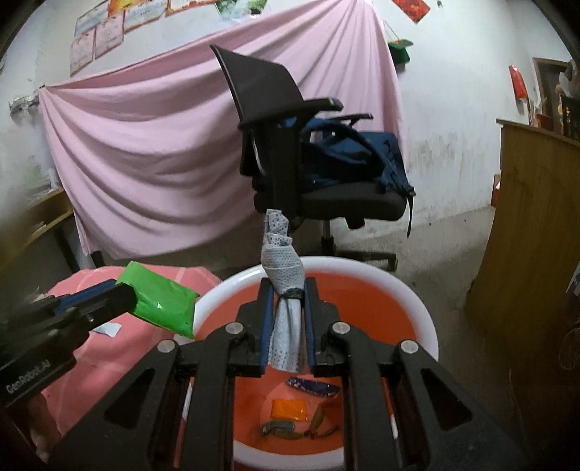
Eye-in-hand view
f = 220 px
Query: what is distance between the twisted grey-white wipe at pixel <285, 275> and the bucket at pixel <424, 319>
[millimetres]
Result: ~179 mm
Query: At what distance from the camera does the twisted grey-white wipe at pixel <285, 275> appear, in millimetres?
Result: It's roughly 110 mm from the lens.
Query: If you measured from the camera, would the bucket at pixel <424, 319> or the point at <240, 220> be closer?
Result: It looks like the bucket at pixel <424, 319> is nearer.
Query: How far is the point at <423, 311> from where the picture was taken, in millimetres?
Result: 195 mm or so.
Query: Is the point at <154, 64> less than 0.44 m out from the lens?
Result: no
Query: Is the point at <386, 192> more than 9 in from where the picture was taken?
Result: yes
